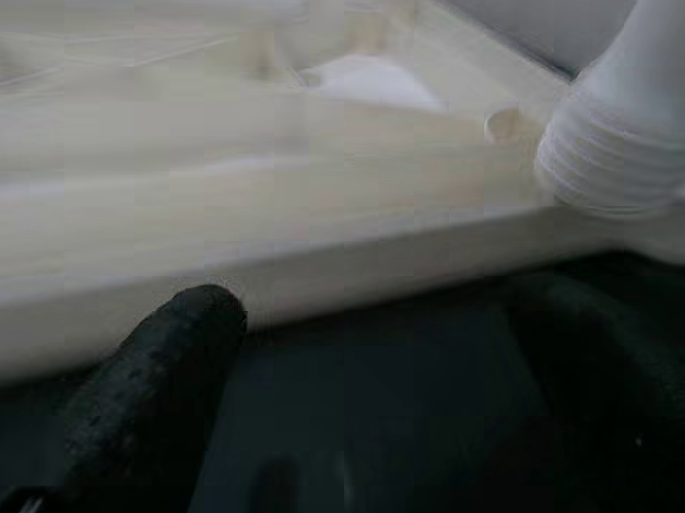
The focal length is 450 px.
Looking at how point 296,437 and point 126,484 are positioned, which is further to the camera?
point 296,437

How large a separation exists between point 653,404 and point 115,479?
71 millimetres

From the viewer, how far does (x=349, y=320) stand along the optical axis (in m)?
0.176

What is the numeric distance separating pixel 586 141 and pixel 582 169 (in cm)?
1.0

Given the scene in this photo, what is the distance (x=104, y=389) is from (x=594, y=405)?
0.240 ft

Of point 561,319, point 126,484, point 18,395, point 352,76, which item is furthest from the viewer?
point 352,76

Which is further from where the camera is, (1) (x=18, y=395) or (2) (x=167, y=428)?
(1) (x=18, y=395)

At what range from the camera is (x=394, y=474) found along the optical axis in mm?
143

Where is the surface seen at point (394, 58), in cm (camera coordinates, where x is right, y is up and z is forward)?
(4.0, 15.0, 33.6)

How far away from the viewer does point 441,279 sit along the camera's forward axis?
18.2 centimetres

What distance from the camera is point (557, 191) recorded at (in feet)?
0.555

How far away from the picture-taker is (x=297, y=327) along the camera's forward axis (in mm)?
171

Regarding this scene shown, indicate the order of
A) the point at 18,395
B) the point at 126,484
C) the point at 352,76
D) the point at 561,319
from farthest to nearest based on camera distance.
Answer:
the point at 352,76 > the point at 18,395 > the point at 561,319 > the point at 126,484

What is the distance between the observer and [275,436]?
0.476 feet

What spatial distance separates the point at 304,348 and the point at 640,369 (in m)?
0.119

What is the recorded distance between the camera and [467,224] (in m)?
0.166

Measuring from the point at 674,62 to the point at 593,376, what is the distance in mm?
122

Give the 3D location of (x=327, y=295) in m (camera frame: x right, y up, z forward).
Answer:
(-0.006, -0.015, 0.167)

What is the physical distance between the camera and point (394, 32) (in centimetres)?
34.0

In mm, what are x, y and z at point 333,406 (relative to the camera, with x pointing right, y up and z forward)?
(-3, -52, 154)

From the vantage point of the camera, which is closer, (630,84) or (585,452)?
(585,452)

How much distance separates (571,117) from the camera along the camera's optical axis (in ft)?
0.513

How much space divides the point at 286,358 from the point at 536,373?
9.6 centimetres
